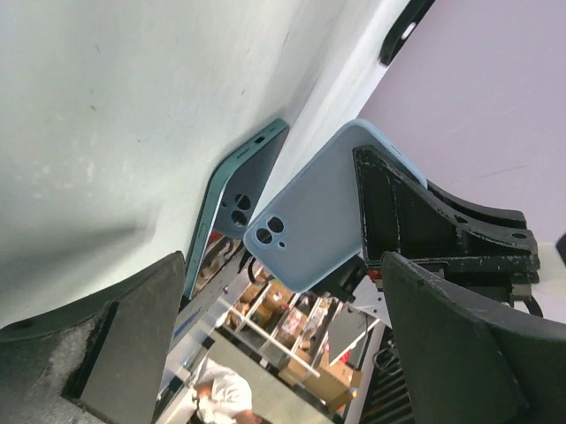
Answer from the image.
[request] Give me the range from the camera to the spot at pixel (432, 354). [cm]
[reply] 9.3 centimetres
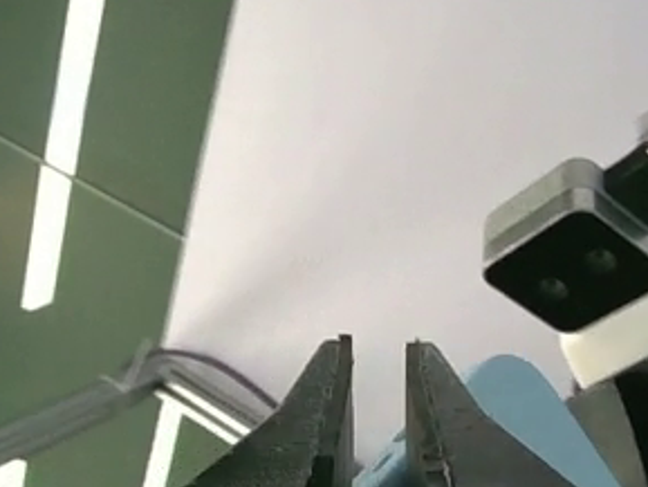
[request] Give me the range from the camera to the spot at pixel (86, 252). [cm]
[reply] 133.8 centimetres
